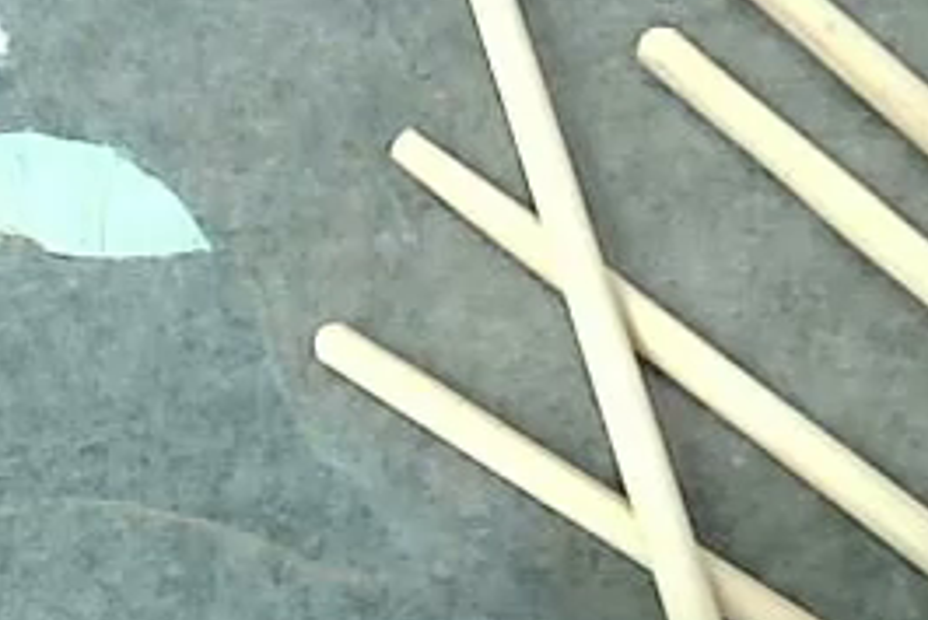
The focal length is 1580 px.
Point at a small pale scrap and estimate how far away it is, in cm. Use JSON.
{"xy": [71, 197], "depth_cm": 19.5}
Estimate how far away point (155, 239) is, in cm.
19.1
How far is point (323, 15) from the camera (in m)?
0.193
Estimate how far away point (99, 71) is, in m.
0.198
